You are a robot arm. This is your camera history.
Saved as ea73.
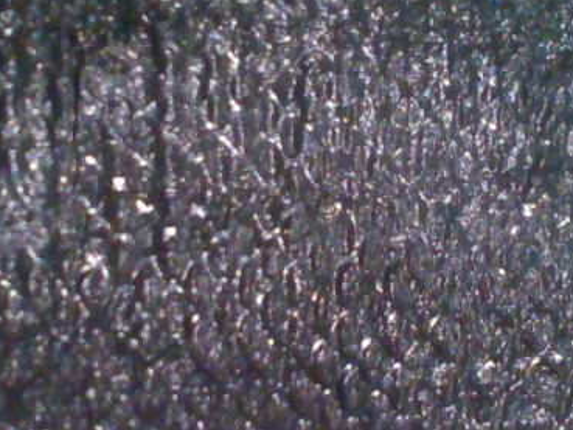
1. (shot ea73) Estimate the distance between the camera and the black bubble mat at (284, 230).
242mm
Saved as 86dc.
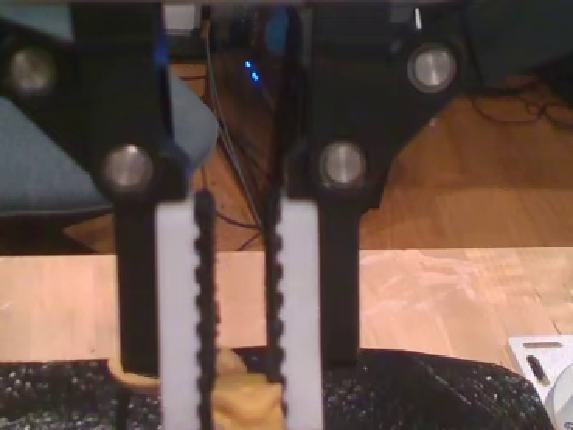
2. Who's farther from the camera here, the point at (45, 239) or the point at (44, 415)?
The point at (45, 239)
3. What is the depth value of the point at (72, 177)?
1212mm
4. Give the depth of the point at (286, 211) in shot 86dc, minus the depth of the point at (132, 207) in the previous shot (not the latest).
-86mm
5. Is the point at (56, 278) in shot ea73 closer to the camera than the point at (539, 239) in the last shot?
Yes
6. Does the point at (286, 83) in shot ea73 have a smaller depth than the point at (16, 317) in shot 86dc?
Yes
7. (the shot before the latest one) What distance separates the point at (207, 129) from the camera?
241mm
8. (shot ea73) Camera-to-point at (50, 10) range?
239mm
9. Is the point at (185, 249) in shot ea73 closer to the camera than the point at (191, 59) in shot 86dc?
Yes
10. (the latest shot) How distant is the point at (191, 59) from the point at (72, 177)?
1244mm
